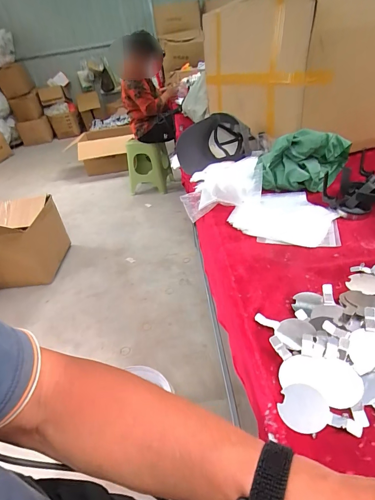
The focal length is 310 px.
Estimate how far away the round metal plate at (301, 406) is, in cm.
35.1
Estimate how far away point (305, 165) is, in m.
0.741
